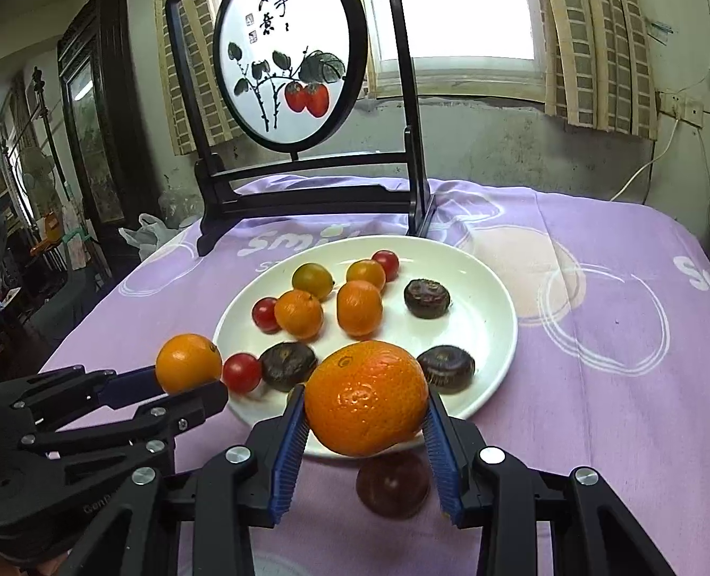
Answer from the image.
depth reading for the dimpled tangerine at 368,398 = 9.5 cm
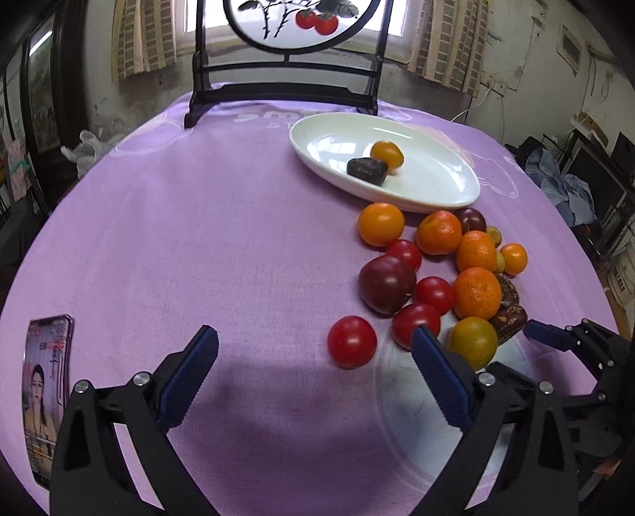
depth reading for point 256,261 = 18.3 cm
